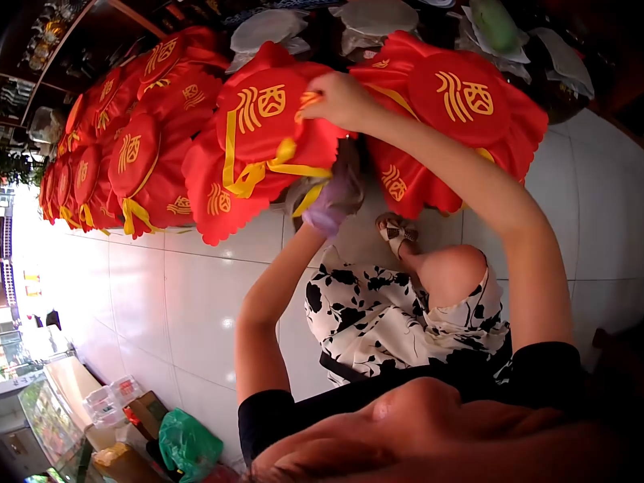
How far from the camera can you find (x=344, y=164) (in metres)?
0.420

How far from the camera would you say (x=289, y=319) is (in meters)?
0.828

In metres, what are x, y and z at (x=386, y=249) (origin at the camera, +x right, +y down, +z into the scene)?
(0.225, 0.029, 0.838)

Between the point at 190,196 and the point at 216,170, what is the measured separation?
0.253 feet

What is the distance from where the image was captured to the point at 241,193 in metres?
0.402

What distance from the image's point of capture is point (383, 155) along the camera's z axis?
1.343ft

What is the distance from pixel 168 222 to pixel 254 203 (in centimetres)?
26.6

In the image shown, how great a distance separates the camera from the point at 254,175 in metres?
0.406

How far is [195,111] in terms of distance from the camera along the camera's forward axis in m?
0.476

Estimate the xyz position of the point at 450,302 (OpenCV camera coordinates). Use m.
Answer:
(0.182, 0.086, 0.307)

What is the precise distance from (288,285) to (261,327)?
0.272ft

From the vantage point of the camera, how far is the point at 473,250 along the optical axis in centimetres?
31.3

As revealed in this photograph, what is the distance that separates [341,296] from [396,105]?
0.415 m

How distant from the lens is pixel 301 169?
38.7 centimetres

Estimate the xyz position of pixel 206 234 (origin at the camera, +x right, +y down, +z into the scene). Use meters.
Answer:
(-0.236, -0.014, 0.465)

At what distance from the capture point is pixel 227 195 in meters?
0.462
